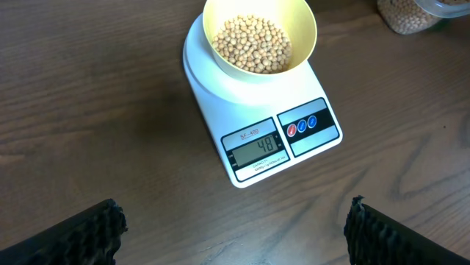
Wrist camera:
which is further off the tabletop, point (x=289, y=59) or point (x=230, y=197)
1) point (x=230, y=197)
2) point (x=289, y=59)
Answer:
2)
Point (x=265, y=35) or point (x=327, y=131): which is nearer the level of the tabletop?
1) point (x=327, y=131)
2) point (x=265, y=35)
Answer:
1)
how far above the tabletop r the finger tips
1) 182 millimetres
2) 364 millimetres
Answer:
1)
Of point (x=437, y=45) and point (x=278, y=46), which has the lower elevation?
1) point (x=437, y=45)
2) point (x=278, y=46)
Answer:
1)
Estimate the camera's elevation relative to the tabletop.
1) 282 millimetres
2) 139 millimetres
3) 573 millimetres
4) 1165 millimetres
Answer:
1)
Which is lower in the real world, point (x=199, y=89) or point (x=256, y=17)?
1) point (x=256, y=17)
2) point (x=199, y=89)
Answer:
2)
